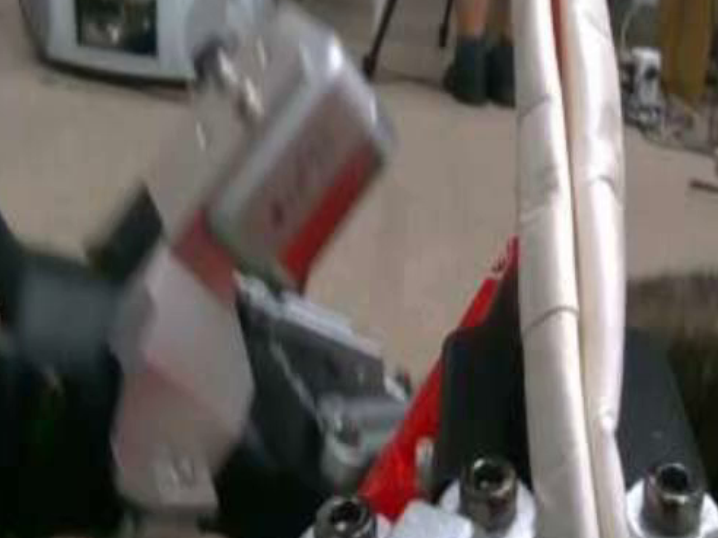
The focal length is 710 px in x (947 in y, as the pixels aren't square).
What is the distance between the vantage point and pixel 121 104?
152.6 cm

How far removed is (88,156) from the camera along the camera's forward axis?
1.286 m

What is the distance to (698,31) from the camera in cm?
213.6

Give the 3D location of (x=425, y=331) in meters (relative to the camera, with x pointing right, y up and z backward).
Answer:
(0.089, -0.062, -0.930)

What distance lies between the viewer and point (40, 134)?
1354 millimetres

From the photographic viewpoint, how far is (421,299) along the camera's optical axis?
0.991 m

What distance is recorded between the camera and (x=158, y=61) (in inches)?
61.46

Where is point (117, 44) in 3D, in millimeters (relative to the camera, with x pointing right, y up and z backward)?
(-479, 342, -1556)

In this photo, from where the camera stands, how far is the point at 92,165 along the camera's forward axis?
1.264 m

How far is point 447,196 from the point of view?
1293 millimetres

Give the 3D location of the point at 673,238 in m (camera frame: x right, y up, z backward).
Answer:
(0.597, 0.045, -1.282)

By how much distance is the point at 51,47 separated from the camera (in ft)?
5.187
